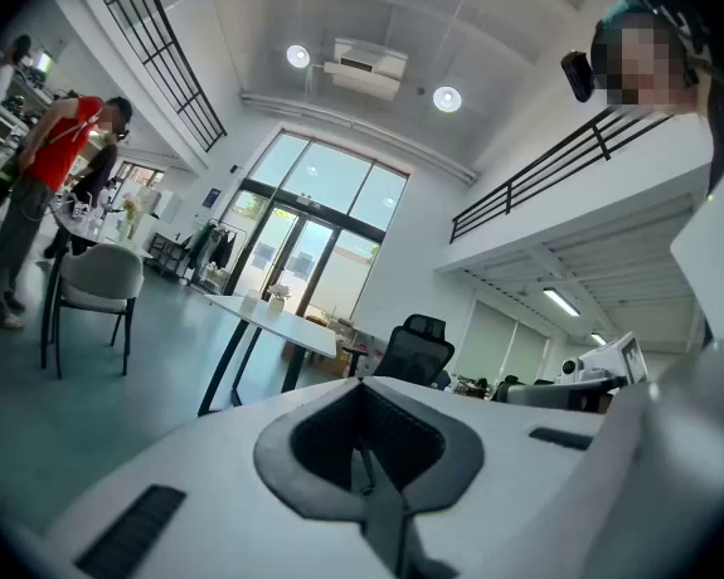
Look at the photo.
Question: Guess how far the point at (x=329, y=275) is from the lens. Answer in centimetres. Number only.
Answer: 381.3

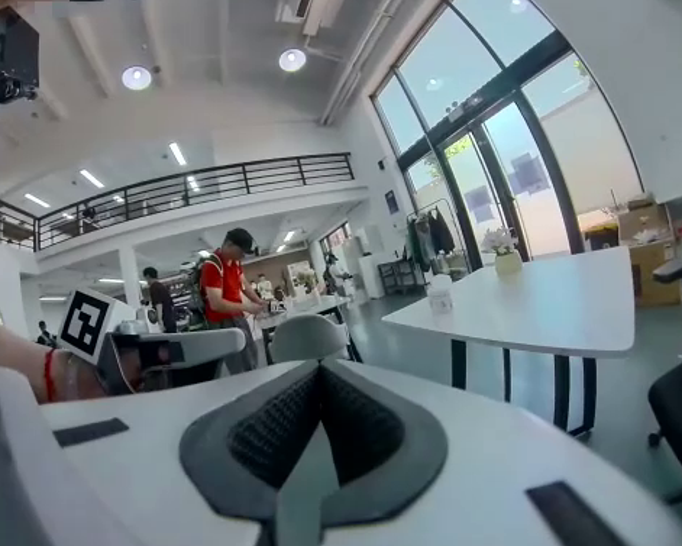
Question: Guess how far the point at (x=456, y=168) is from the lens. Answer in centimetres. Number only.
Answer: 321.4

